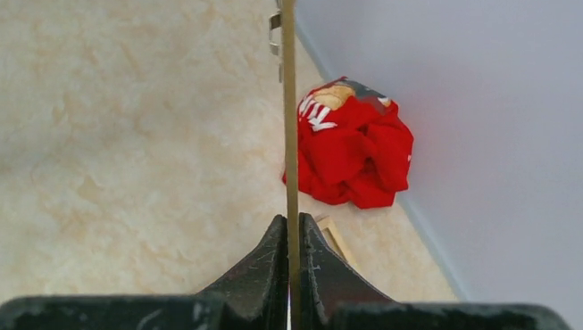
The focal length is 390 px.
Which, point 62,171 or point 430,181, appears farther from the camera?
point 430,181

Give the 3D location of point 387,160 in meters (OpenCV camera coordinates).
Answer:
(0.163, -0.008, 0.651)

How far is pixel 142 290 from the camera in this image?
0.488 meters

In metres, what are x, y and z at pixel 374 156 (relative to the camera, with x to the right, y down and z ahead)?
(0.138, -0.014, 0.637)

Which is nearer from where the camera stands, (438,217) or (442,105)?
(442,105)

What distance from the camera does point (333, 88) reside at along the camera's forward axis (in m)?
0.668

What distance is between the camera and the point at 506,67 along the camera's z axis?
0.530 m

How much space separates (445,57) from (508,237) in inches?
12.15

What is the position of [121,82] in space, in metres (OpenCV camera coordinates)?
(-0.250, -0.122, 0.578)

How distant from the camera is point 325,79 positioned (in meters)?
0.765

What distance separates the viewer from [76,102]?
21.25 inches

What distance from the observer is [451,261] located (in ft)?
2.334

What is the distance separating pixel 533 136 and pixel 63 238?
2.089ft

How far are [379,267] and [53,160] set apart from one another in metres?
0.514

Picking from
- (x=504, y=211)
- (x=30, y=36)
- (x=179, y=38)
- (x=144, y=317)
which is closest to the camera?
(x=144, y=317)

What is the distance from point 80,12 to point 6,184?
0.282 m

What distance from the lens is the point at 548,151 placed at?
0.524 m

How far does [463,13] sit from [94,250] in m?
0.594

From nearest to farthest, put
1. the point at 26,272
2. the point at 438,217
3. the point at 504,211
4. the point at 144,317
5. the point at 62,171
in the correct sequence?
the point at 144,317, the point at 26,272, the point at 62,171, the point at 504,211, the point at 438,217

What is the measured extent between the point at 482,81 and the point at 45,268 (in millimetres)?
629

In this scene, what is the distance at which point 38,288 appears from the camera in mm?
445

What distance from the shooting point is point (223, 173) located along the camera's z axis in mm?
595

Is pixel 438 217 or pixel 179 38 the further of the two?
pixel 438 217
